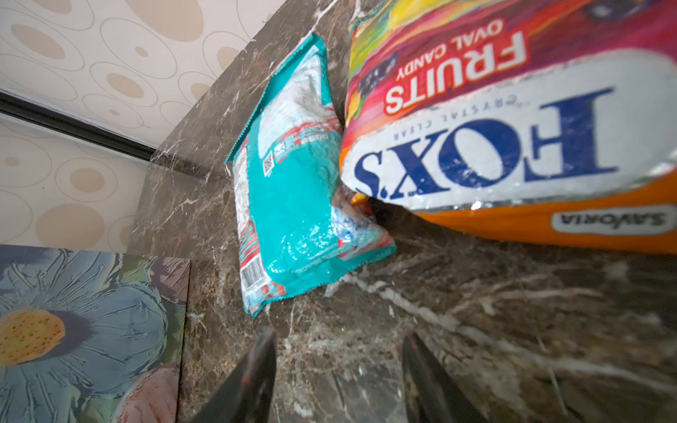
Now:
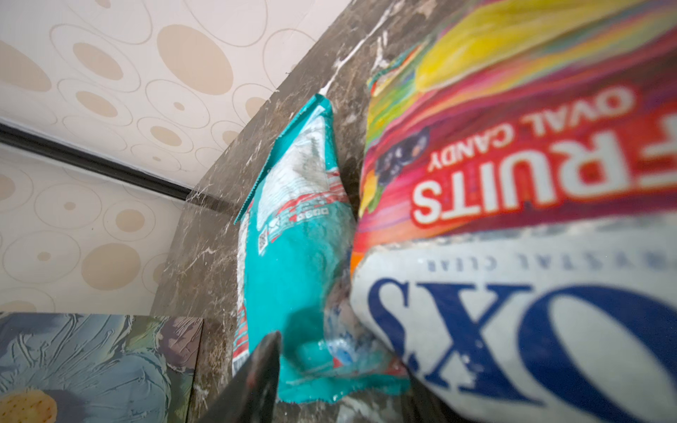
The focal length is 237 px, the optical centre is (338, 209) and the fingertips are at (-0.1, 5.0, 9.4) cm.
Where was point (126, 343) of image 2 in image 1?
[119, 276]
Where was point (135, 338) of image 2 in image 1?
[128, 273]
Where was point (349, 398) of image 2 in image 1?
[345, 276]
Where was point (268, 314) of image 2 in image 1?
[279, 219]
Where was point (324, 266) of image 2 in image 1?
[329, 176]
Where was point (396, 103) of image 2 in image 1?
[374, 39]
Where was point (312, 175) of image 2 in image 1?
[312, 108]
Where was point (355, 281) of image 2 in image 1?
[345, 164]
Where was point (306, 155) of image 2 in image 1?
[305, 90]
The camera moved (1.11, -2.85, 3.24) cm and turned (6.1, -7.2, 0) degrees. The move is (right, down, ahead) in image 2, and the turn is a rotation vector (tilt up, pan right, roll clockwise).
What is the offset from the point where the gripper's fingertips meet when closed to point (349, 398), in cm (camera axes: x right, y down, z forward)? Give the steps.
Same point in image 1: (345, 276)
Lens distortion: small
With the camera's turn undone = (345, 276) rotated by (-6.1, 7.2, 0) degrees = (376, 305)
Disparity in y = 305 - 398 = -93 px
Pixels from centre = 305 - 209 = 96 px
Depth = (focal length * move down - pixels from centre * move ahead) / disparity = (237 * (-2.85) - 96 * 3.24) / (-93) = (-675.45 - 311.04) / (-93) = -986.49 / (-93) = 10.6 cm
Right of the camera ≈ 0.5 cm
Down from the camera ≈ 7.9 cm
Offset = (right, down, depth) - fingertips = (0.5, 7.9, 10.6) - (-0.1, 5.0, 9.4) = (0.6, 2.9, 1.2) cm
Between the fingers? no
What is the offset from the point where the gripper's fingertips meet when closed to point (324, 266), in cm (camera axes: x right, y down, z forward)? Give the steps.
Same point in image 1: (329, 176)
Lens distortion: small, but non-square pixels can throw off triangulation
Depth ≈ 9.2 cm
Right of the camera = (x - centre x) * depth / focal length = (324 - 338) * 9.2 / 237 = -0.5 cm
Down from the camera = (y - centre y) * depth / focal length = (266 - 209) * 9.2 / 237 = 2.2 cm
Offset = (right, down, depth) - fingertips = (-0.5, 2.2, 9.2) - (-0.1, 5.0, 9.4) = (-0.4, -2.8, -0.2) cm
Between the fingers? no
